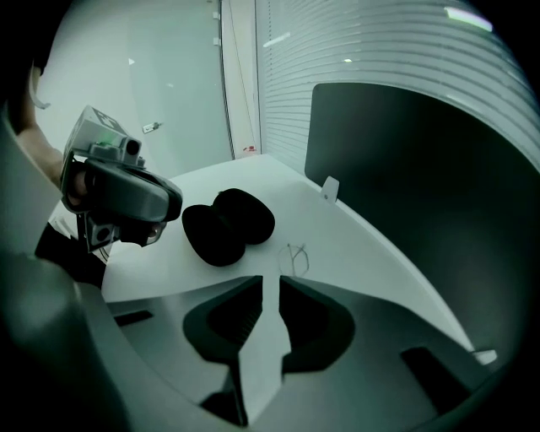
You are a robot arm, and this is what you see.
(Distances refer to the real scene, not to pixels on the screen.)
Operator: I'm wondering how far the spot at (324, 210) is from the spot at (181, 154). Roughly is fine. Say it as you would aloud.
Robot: One hundred forty-six centimetres.
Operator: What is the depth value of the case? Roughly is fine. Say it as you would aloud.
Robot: Twenty-two centimetres.
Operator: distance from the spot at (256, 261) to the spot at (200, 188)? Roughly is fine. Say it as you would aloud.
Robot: Twenty-nine centimetres.
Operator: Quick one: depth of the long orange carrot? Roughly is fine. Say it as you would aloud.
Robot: Not found.
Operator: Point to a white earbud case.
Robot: No white earbud case visible.
